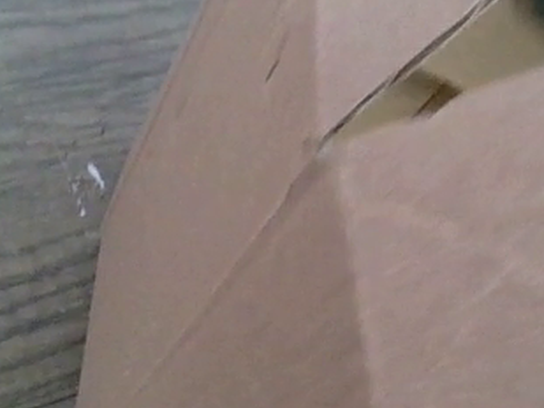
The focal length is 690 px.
the spot at (x=73, y=210) depth value (centimetres) = 27.5
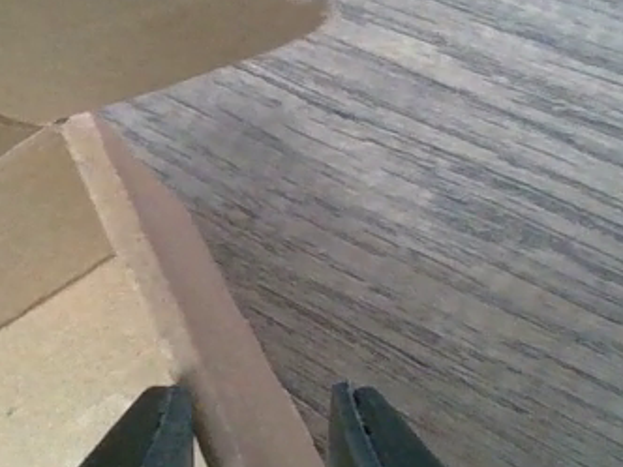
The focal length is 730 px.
the spot at (x=323, y=45) depth value (centimetres) = 16.5
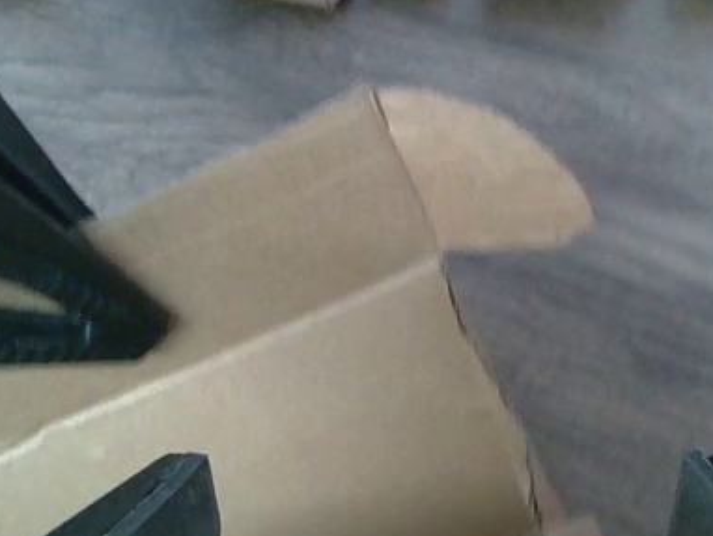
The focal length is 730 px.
the spot at (x=650, y=402) depth value (centimetres) = 21.7
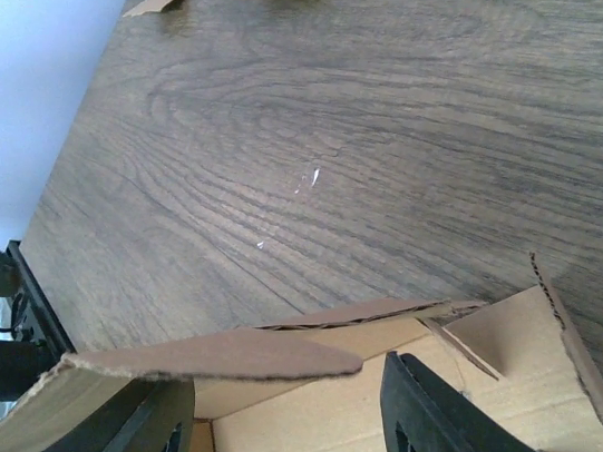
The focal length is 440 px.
the spot at (x=398, y=184) depth value (centimetres) = 25.6
